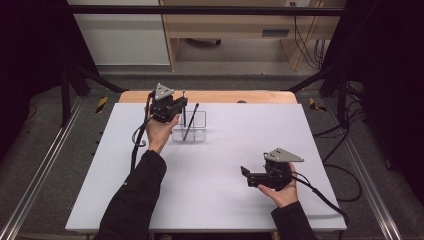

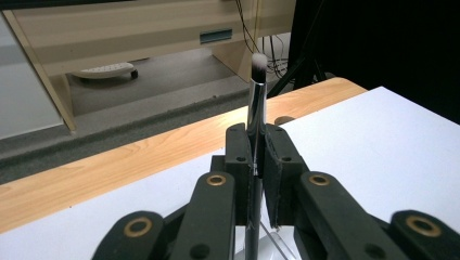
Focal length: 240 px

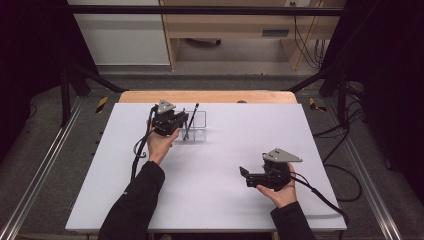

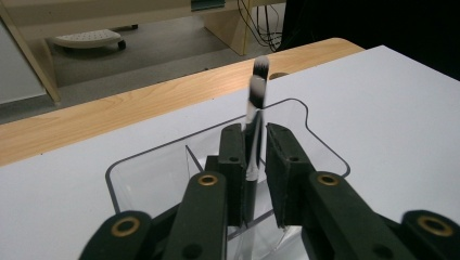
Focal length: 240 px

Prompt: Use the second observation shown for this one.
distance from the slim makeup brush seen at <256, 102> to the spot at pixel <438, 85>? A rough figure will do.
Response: 130 cm.

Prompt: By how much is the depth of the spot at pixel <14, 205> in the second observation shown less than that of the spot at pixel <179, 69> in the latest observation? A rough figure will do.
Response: 122 cm.

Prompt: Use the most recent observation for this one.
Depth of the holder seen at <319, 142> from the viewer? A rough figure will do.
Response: 16 cm.

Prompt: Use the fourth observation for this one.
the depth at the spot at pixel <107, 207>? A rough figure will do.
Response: 21 cm.

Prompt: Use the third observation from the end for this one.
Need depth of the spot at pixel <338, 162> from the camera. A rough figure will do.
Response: 34 cm.

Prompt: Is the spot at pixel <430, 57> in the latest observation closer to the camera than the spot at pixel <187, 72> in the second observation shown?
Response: Yep.

